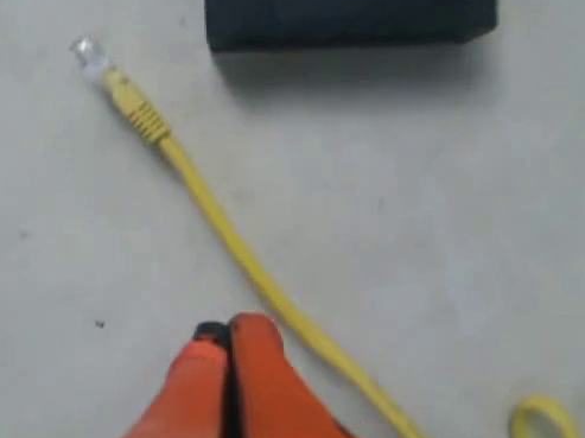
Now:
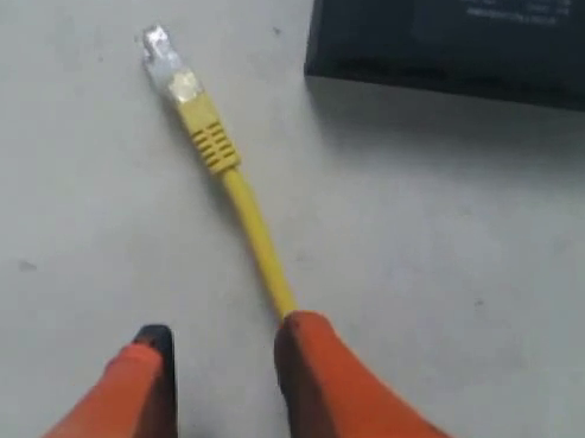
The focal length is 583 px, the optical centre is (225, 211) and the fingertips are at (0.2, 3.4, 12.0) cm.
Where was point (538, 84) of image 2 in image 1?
[384, 37]
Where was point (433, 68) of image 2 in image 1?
[301, 37]
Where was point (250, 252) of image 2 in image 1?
[194, 200]
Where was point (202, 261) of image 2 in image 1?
[158, 211]
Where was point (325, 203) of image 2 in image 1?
[249, 151]
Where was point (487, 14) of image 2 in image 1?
out of view
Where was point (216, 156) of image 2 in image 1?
[149, 129]
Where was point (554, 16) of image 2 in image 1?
out of view
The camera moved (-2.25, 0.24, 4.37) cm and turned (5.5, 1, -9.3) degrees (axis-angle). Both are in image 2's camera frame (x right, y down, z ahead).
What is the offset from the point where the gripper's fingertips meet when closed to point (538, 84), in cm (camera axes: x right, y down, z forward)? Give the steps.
In image 1: (384, 37)
Lens distortion: small
Without the rotation = (384, 37) rotated by (-5.5, -1, 9.3) degrees = (391, 123)
Shift in x = 391 − 538 = -147 px
Pixels from centre = 391 − 225 = 166 px
Depth = (focal length × move right − pixels from centre × move ahead) ÷ shift = (583 × (-2.25) − 166 × 4.37) ÷ (-147) = (-1311.75 − 725.42) ÷ (-147) = -2037.17 ÷ (-147) = 13.9 cm
Right of the camera = (x − centre x) × depth ÷ focal length = (538 − 225) × 13.9 ÷ 583 = 7.5 cm
Down from the camera = (y − centre y) × depth ÷ focal length = (84 − 211) × 13.9 ÷ 583 = -3.0 cm
From the fingertips = (right, down, depth) − fingertips = (7.5, -3.0, 13.9) − (0.2, 3.4, 12.0) = (7.3, -6.4, 1.9) cm
Between the fingers? no
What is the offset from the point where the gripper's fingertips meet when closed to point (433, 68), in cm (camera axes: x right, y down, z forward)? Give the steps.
In image 1: (301, 37)
Lens distortion: small
Without the rotation = (301, 37) rotated by (-5.5, -1, 9.3) degrees = (311, 110)
Shift in x = 311 − 433 = -122 px
Pixels from centre = 311 − 225 = 86 px
Depth = (focal length × move right − pixels from centre × move ahead) ÷ shift = (583 × (-2.25) − 86 × 4.37) ÷ (-122) = (-1311.75 − 375.82) ÷ (-122) = -1687.57 ÷ (-122) = 13.8 cm
Right of the camera = (x − centre x) × depth ÷ focal length = (433 − 225) × 13.8 ÷ 583 = 4.9 cm
Down from the camera = (y − centre y) × depth ÷ focal length = (68 − 211) × 13.8 ÷ 583 = -3.4 cm
From the fingertips = (right, down, depth) − fingertips = (4.9, -3.4, 13.8) − (0.2, 3.4, 12.0) = (4.7, -6.8, 1.8) cm
Between the fingers? no
